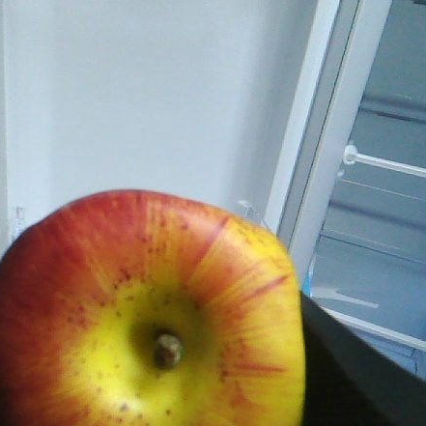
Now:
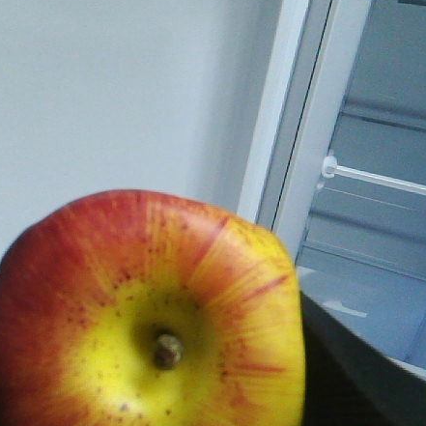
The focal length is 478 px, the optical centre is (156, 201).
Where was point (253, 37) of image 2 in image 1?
[289, 36]
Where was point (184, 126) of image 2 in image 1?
[226, 114]
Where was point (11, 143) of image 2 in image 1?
[78, 129]
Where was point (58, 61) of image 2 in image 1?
[121, 58]
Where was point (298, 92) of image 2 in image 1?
[326, 85]
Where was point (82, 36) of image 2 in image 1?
[143, 36]
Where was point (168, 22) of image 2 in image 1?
[216, 24]
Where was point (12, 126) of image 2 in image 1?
[79, 114]
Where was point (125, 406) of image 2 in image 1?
moved
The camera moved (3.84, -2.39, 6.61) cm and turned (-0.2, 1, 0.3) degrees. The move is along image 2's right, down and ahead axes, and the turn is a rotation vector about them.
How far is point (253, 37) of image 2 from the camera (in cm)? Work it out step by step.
In image 1: (289, 36)
Lens distortion: small
Corrected for the turn = (289, 36) rotated by (0.2, -1, -0.3) degrees = (279, 34)
Shift in x = 279 − 253 = 26 px
Pixels from centre = 279 − 156 = 123 px
Depth = (focal length × move right − pixels from centre × move ahead) / shift = (478 × 3.84 − 123 × 6.61) / 26 = (1835.52 − 813.03) / 26 = 1022.49 / 26 = 39.3 cm
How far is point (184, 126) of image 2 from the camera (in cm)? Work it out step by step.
In image 1: (226, 114)
Lens distortion: small
Corrected for the turn = (226, 114) rotated by (0.2, -1, -0.3) degrees = (217, 112)
Shift in x = 217 − 184 = 33 px
Pixels from centre = 217 − 156 = 61 px
Depth = (focal length × move right − pixels from centre × move ahead) / shift = (478 × 3.84 − 61 × 6.61) / 33 = (1835.52 − 403.21) / 33 = 1432.31 / 33 = 43.4 cm
